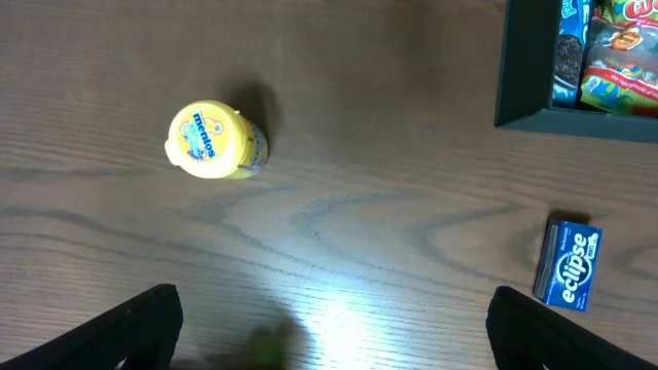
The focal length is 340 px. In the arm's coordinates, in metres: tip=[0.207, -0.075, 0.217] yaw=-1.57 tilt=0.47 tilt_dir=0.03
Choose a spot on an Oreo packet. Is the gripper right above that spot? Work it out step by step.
Oreo packet: at (579, 22)
Where the gripper would land: (333, 224)
Offset right in the image ≈ 0.199 m
Offset up in the image ≈ 0.172 m
Image right, in the arm's axes = (cos(yaw), sin(yaw)) = (cos(-1.57), sin(-1.57)) = (0.001, -1.000)
Image up, in the arm's axes = (-sin(yaw), cos(yaw)) = (1.000, 0.001)
Move = offset right * image right + offset up * image up = 0.199 * (0.001, -1.000) + 0.172 * (1.000, 0.001) = (0.172, -0.199) m
Goal = tip + move = (0.207, -0.075) + (0.172, -0.199) = (0.379, -0.274) m
Distance to move = sqrt(0.172^2 + (-0.199)^2) = 0.263 m
Lined up (within 0.02 m)? 0.263 >= 0.02, so no
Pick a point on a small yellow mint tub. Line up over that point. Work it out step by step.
Small yellow mint tub: at (216, 145)
Where the gripper would land: (333, 224)
Offset right in the image ≈ -0.082 m
Offset up in the image ≈ 0.063 m
Image right, in the arm's axes = (cos(yaw), sin(yaw)) = (cos(-1.57), sin(-1.57)) = (0.001, -1.000)
Image up, in the arm's axes = (-sin(yaw), cos(yaw)) = (1.000, 0.001)
Move = offset right * image right + offset up * image up = -0.082 * (0.001, -1.000) + 0.063 * (1.000, 0.001) = (0.063, 0.082) m
Goal = tip + move = (0.207, -0.075) + (0.063, 0.082) = (0.270, 0.007) m
Distance to move = sqrt(0.063^2 + 0.082^2) = 0.103 m
Lined up to begin with (within 0.02 m)? 0.103 >= 0.02, so no
